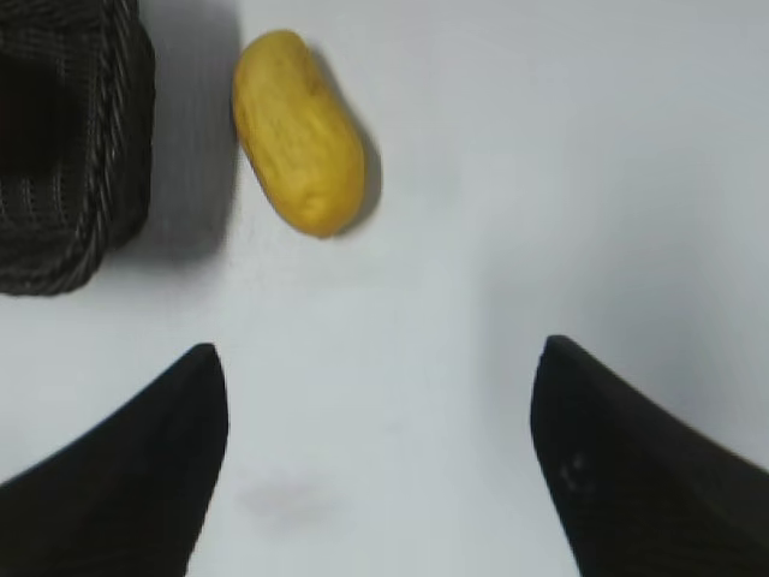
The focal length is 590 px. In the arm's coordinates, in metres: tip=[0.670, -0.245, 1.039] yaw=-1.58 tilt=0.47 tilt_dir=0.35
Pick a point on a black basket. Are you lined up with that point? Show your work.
Black basket: pixel (76, 57)
Spot straight below the gripper: (446, 307)
Gap right in the image ≈ -0.254 m
Gap up in the image ≈ 0.175 m
Image right, in the arm's axes = (cos(yaw), sin(yaw)) = (cos(-1.58), sin(-1.58)) = (-0.009, -1.000)
Image up, in the arm's axes = (-sin(yaw), cos(yaw)) = (1.000, -0.009)
Move = gap right · image right + gap up · image up = -0.254 · (-0.009, -1.000) + 0.175 · (1.000, -0.009) = (0.177, 0.252) m
New position = tip + move = (0.670, -0.245) + (0.177, 0.252) = (0.847, 0.007) m
Distance to move = √(0.177² + 0.252²) = 0.308 m
Lined up (within 0.02 m)? 0.308 ≥ 0.02, so no
